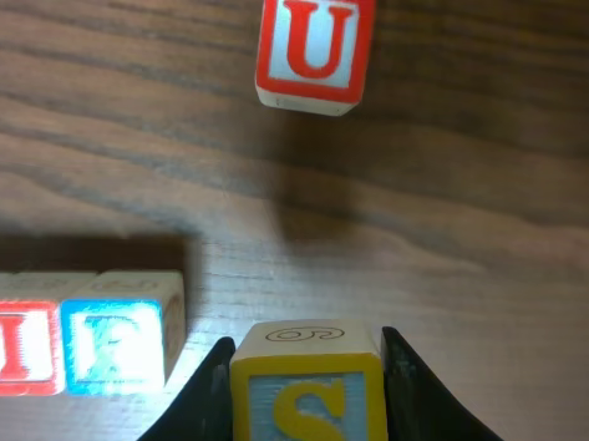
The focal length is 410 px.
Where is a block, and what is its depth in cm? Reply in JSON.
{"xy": [305, 368], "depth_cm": 7.6}
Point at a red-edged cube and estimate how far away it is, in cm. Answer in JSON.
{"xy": [9, 334], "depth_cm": 11.9}
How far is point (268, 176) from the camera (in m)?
0.146
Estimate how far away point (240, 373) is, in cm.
7.7
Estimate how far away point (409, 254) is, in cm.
15.2
